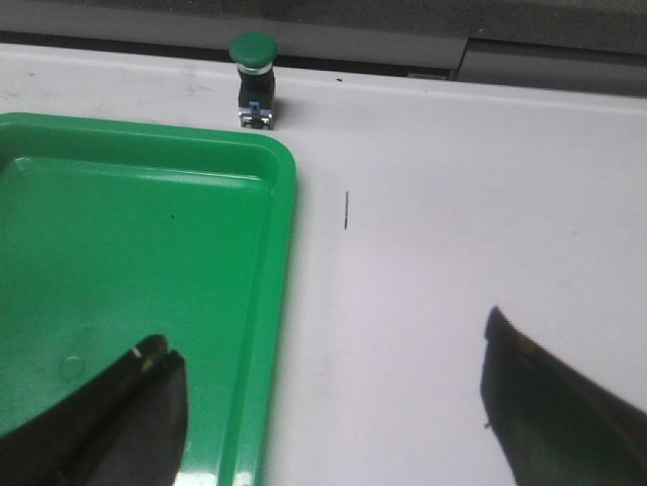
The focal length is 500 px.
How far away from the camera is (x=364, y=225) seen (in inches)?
15.80

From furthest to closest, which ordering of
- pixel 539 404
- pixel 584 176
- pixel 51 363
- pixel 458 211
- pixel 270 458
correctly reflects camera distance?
pixel 584 176 > pixel 458 211 > pixel 51 363 > pixel 270 458 > pixel 539 404

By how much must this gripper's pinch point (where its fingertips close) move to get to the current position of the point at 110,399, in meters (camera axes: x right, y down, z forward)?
(-0.038, -0.004, -0.033)

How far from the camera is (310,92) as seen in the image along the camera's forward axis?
1.574ft

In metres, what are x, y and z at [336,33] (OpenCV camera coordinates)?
(0.015, -0.186, 0.473)

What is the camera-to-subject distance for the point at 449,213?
412 mm

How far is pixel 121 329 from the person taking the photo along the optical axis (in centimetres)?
34.0

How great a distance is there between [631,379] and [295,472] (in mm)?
237

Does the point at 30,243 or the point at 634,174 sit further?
the point at 634,174

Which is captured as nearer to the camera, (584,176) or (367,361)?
(367,361)

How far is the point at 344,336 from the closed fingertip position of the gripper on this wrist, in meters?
0.236

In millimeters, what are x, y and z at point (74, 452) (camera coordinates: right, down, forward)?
(-35, 31, 70)

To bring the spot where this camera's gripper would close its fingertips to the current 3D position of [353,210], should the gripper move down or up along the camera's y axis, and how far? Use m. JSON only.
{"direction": "up", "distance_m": 0.049}

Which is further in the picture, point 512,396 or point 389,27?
point 389,27

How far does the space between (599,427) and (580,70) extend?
50.0cm

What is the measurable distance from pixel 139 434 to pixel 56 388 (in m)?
0.269

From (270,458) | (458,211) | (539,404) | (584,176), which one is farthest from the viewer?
(584,176)

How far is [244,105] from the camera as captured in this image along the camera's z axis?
430mm

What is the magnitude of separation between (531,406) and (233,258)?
30.2 centimetres

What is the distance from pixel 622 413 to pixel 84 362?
32.6 cm

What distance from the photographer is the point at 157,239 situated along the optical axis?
0.379m

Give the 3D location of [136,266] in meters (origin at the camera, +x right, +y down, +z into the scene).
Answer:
(-0.134, 0.026, 0.366)

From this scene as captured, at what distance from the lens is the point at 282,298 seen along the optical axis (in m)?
0.361

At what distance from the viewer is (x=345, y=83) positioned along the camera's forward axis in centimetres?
48.9

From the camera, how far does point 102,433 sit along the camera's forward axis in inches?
3.12

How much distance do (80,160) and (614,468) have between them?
431 mm

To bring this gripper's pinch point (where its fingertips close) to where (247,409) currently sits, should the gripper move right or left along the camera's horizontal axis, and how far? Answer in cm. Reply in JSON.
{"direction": "left", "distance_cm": 4.6}
